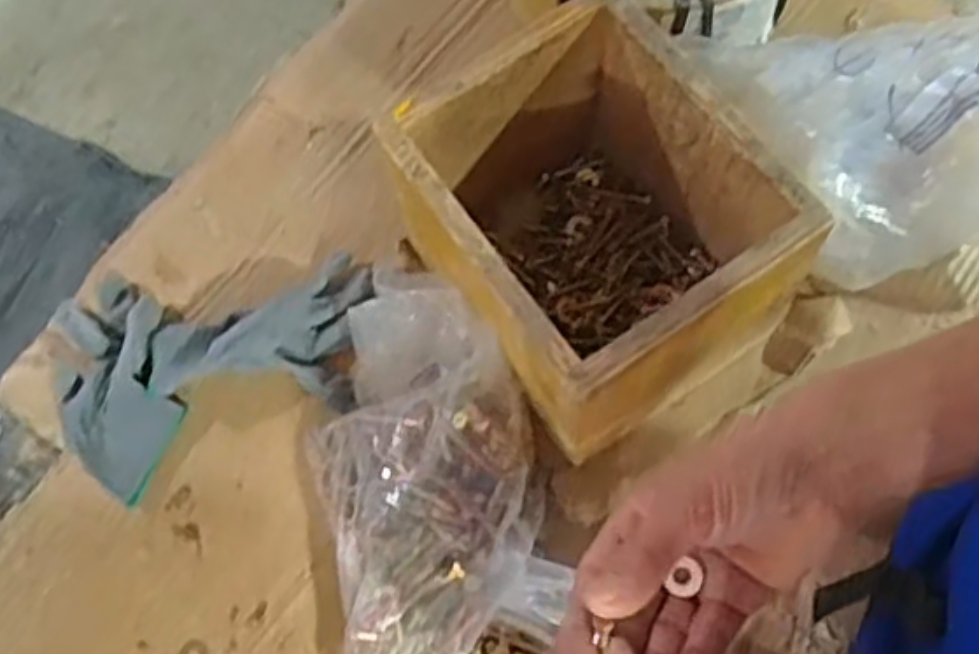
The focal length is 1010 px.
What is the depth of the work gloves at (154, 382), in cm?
70.2
